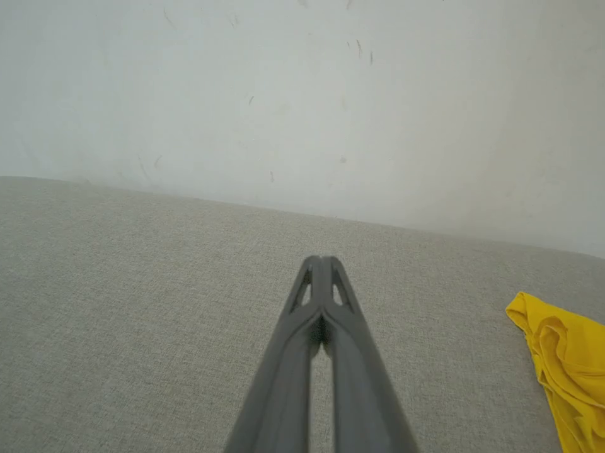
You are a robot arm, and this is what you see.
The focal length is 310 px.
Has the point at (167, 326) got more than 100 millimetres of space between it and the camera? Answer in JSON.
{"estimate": true}
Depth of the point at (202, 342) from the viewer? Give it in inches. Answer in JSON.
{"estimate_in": 9.5}
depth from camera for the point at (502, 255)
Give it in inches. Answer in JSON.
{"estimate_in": 14.4}
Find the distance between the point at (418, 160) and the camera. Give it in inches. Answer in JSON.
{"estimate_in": 18.8}
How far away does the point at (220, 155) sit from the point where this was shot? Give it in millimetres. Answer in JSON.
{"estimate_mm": 557}
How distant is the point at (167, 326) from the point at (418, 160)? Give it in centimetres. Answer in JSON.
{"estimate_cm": 41.0}
